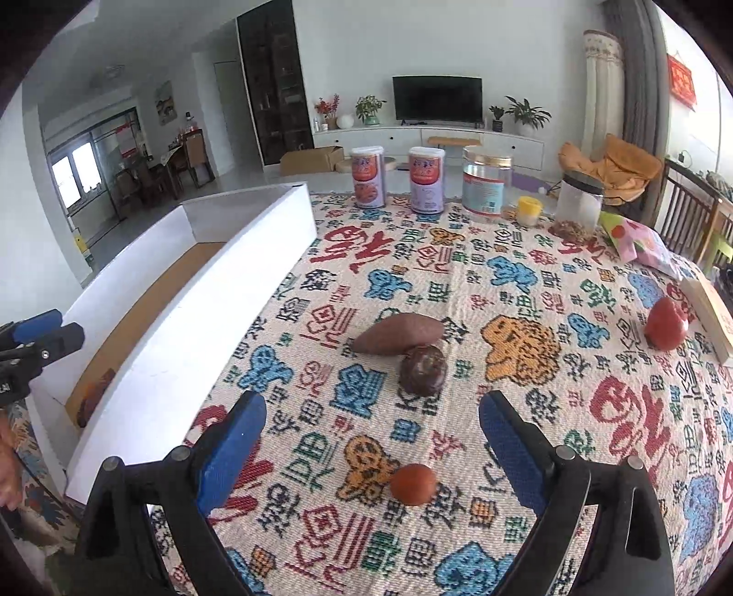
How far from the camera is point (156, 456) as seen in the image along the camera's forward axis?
18.0 centimetres

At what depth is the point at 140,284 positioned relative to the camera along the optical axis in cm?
40.0

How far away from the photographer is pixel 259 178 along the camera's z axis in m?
2.894

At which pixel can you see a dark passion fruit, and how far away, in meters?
[423, 370], 0.233 meters

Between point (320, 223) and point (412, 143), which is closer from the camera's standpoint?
point (320, 223)

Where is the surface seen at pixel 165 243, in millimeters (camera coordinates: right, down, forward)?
(-409, -144, 442)

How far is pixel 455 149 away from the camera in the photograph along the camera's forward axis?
2.231m

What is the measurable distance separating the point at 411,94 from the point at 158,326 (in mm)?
2960

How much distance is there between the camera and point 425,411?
0.226 meters

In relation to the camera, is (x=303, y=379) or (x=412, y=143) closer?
(x=303, y=379)

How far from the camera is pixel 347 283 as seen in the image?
0.364m

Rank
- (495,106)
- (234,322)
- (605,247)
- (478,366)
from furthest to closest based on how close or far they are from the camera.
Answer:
(495,106)
(605,247)
(234,322)
(478,366)

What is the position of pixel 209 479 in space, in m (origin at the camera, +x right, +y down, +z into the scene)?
(-0.046, 0.047, 0.061)

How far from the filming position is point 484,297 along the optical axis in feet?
1.050

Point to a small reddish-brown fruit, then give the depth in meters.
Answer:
(413, 484), 0.163 meters

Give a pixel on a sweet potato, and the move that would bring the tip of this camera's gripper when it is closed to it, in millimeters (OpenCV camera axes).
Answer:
(397, 339), offset (23, -15, 123)

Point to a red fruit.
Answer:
[665,324]

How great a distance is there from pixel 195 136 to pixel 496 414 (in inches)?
180.82

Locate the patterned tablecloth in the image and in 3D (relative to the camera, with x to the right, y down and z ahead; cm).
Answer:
(527, 294), at (19.8, -2.7, 31.8)

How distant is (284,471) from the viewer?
0.198 m

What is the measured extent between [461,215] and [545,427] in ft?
1.325

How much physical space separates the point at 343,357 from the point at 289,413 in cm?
7.8
